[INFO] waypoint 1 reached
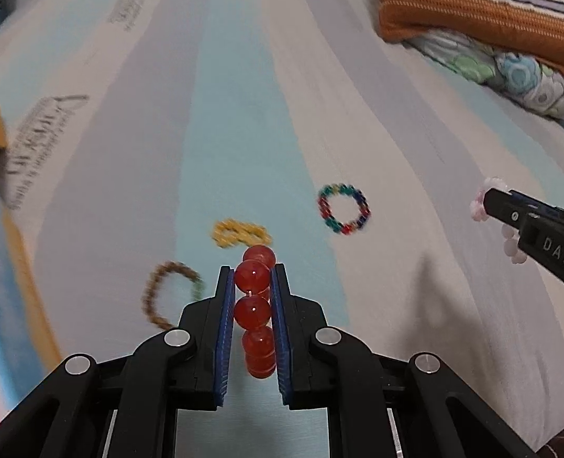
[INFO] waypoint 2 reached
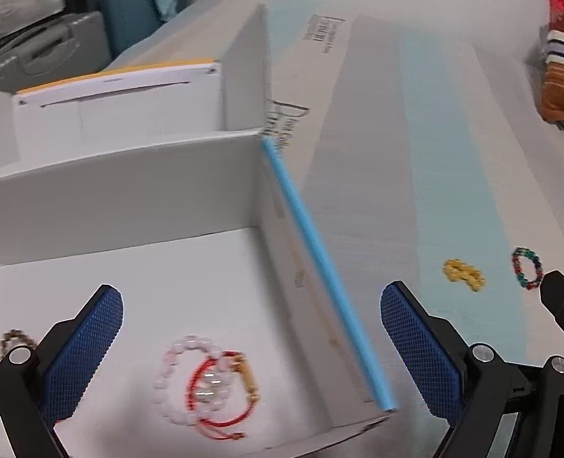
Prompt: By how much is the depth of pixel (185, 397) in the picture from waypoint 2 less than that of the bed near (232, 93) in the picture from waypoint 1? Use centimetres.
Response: 24.0 centimetres

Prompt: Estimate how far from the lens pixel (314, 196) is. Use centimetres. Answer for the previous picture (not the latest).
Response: 35.2 centimetres

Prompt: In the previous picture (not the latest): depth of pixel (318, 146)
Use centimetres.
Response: 41.1 centimetres

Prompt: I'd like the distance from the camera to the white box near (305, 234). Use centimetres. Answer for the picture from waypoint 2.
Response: 20.4 centimetres

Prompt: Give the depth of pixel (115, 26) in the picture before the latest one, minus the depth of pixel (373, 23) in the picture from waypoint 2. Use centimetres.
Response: -27.6 centimetres

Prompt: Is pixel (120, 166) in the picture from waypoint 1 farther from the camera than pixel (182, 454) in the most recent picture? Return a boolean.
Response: true

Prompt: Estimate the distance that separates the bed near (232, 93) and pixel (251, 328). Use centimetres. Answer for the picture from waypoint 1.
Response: 43.4 centimetres

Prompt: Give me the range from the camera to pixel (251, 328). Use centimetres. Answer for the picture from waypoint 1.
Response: 11.8 centimetres

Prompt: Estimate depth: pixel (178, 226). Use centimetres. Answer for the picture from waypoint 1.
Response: 30.3 centimetres

